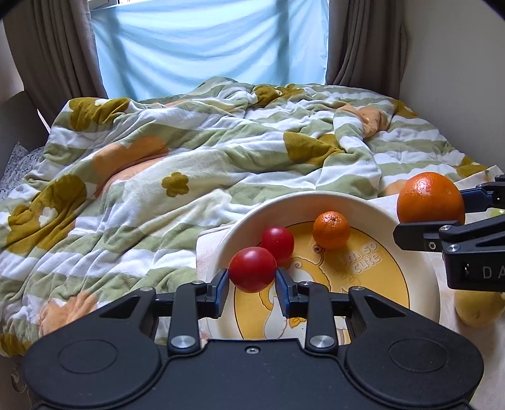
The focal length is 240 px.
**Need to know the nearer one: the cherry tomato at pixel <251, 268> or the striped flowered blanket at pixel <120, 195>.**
The cherry tomato

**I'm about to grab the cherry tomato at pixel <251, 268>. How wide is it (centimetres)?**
2.9 cm

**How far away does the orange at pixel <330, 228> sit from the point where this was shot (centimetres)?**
19.8 cm

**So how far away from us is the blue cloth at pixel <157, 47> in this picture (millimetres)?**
908 mm

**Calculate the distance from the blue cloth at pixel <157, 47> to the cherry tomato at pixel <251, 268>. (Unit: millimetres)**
1308 mm

